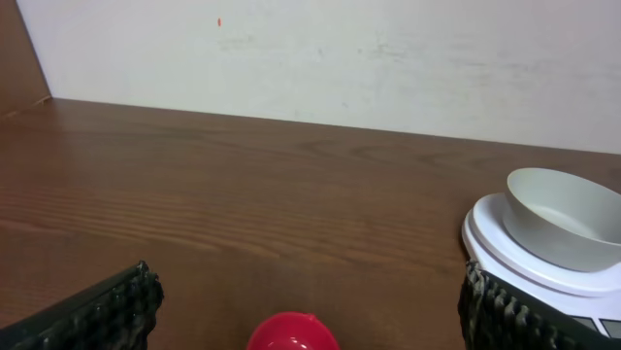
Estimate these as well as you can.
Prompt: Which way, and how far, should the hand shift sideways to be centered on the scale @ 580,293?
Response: right by 0.233 meters

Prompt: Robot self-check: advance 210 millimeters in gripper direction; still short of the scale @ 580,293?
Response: no

